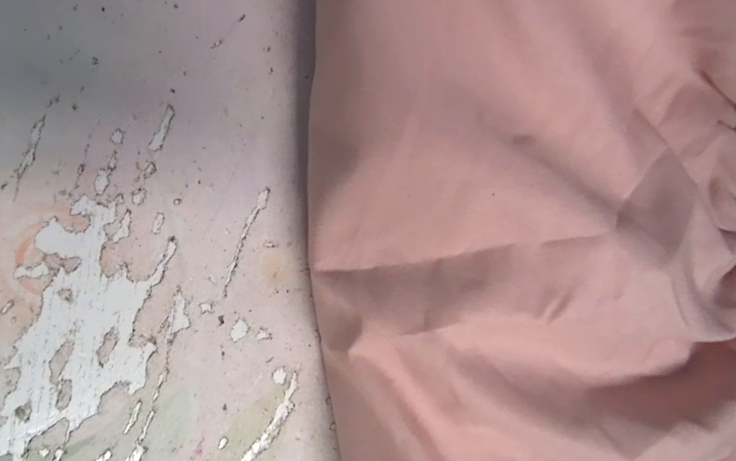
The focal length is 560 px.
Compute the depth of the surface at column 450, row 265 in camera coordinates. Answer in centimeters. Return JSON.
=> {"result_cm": 20}
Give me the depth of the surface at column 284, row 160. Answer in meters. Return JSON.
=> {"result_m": 0.22}
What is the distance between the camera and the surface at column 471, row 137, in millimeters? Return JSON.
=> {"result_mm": 199}
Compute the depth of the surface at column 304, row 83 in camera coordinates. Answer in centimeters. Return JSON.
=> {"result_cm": 22}
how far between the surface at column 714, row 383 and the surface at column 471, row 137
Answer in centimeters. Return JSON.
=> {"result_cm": 15}
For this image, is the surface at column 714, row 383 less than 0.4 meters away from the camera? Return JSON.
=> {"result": true}
